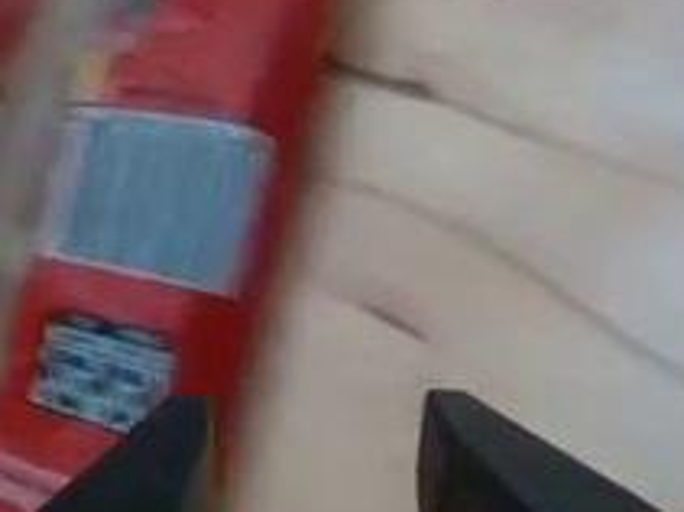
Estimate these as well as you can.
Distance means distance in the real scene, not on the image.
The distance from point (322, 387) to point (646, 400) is 5.0 cm.
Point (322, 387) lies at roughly 17.2 cm from the camera.
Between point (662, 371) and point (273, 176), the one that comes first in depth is point (662, 371).
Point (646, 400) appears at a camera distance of 15.0 cm.
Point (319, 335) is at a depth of 17.5 cm.
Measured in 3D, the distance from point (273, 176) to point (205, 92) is 1.9 cm.
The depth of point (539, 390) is 15.7 cm.
